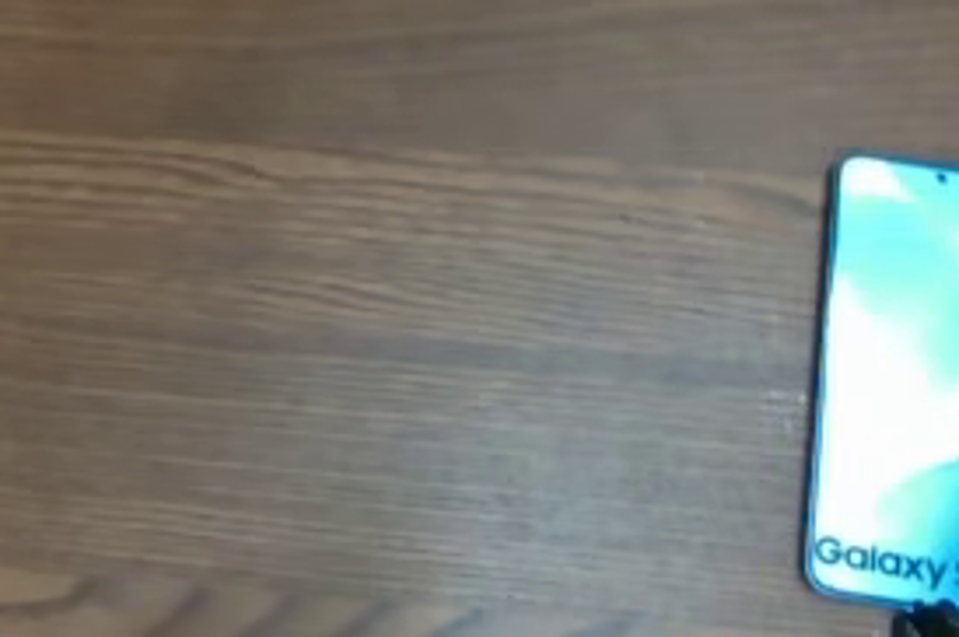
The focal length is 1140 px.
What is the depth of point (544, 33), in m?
0.44
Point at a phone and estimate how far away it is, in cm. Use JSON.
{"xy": [922, 530], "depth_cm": 37.8}
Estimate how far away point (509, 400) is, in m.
0.40
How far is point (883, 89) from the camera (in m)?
0.43
